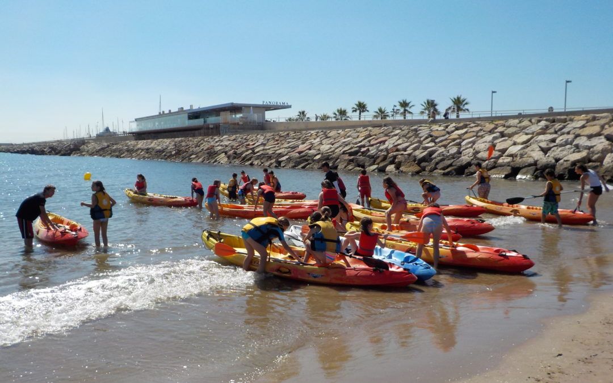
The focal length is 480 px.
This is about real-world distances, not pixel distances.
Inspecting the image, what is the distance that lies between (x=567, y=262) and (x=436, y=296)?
376cm

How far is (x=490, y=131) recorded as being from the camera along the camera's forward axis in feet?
118

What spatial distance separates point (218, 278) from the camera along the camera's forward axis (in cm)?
898

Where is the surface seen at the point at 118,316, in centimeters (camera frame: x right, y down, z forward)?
(-279, 186, 712)

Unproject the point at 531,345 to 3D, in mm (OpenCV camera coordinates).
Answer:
(2640, 1804, 5629)

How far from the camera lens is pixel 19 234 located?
13820 mm

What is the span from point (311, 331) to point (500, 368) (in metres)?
2.46

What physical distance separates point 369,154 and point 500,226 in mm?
25515

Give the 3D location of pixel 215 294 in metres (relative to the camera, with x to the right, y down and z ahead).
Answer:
(-1.54, 1.74, 8.15)

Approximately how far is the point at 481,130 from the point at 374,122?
14.3m

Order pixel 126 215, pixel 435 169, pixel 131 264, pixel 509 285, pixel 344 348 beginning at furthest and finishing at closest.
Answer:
pixel 435 169 → pixel 126 215 → pixel 131 264 → pixel 509 285 → pixel 344 348

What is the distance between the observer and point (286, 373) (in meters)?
5.23

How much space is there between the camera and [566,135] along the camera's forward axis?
30359mm

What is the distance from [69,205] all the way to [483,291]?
64.0ft

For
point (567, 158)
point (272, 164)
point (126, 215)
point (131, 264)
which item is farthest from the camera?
point (272, 164)

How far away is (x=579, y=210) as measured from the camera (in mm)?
16016

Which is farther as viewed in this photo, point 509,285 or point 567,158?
point 567,158

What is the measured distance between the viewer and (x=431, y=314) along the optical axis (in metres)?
7.02

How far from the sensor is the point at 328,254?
9.02 m

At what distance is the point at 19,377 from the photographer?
529 cm

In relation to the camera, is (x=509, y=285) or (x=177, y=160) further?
(x=177, y=160)

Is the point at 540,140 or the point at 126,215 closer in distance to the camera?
the point at 126,215

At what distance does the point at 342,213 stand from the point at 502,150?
2353cm
